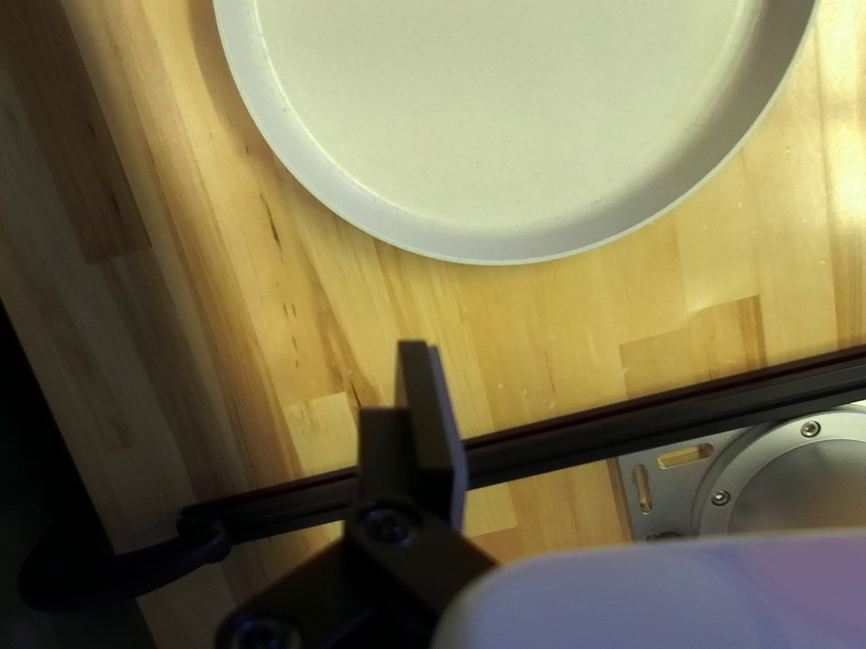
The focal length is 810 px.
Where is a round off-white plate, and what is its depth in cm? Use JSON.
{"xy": [503, 94], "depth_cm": 36.1}
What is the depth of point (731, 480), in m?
0.419
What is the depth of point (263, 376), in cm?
41.8
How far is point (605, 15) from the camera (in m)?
0.348
